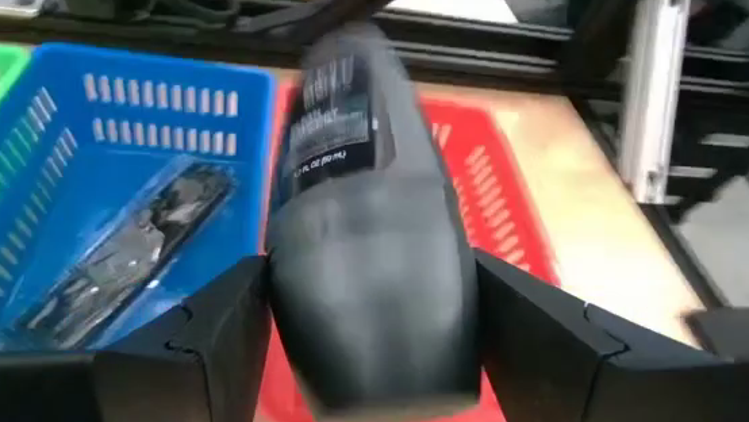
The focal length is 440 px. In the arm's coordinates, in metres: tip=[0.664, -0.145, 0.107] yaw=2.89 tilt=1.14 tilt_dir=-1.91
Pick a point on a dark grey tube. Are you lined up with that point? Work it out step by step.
Dark grey tube: pixel (356, 210)
Where the gripper would land if lowered vertically: (367, 263)
Error right in the image ≈ -0.008 m
Error up in the image ≈ -0.003 m
Image right, in the arm's axes = (cos(yaw), sin(yaw)) = (cos(2.89), sin(2.89)) = (-0.969, 0.249)
Image up, in the arm's axes = (-sin(yaw), cos(yaw)) = (-0.249, -0.969)
Move = error right × image right + error up × image up = -0.008 × (-0.969, 0.249) + (-0.003) × (-0.249, -0.969) = (0.008, 0.001) m
Target = tip + move = (0.664, -0.145) + (0.008, 0.001) = (0.672, -0.144) m
Distance to move = √(0.008² + 0.001²) = 0.008 m
Lined up (within 0.02 m)? 0.008 < 0.02, so yes
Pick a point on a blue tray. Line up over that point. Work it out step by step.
Blue tray: pixel (54, 171)
Where the gripper would land if lowered vertically: (367, 263)
Error right in the image ≈ -0.131 m
Error up in the image ≈ 0.091 m
Image right, in the arm's axes = (cos(yaw), sin(yaw)) = (cos(2.89), sin(2.89)) = (-0.969, 0.249)
Image up, in the arm's axes = (-sin(yaw), cos(yaw)) = (-0.249, -0.969)
Move = error right × image right + error up × image up = -0.131 × (-0.969, 0.249) + 0.091 × (-0.249, -0.969) = (0.104, -0.121) m
Target = tip + move = (0.664, -0.145) + (0.104, -0.121) = (0.768, -0.266) m
Distance to move = √(0.104² + (-0.121)²) = 0.160 m
Lined up to begin with (within 0.02 m)? 0.160 ≥ 0.02, so no
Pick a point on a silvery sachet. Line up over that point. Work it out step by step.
Silvery sachet: pixel (129, 257)
Where the gripper would land if lowered vertically: (367, 263)
Error right in the image ≈ -0.084 m
Error up in the image ≈ 0.051 m
Image right, in the arm's axes = (cos(yaw), sin(yaw)) = (cos(2.89), sin(2.89)) = (-0.969, 0.249)
Image up, in the arm's axes = (-sin(yaw), cos(yaw)) = (-0.249, -0.969)
Move = error right × image right + error up × image up = -0.084 × (-0.969, 0.249) + 0.051 × (-0.249, -0.969) = (0.069, -0.070) m
Target = tip + move = (0.664, -0.145) + (0.069, -0.070) = (0.733, -0.215) m
Distance to move = √(0.069² + (-0.070)²) = 0.098 m
Lined up to begin with (within 0.02 m)? 0.098 ≥ 0.02, so no
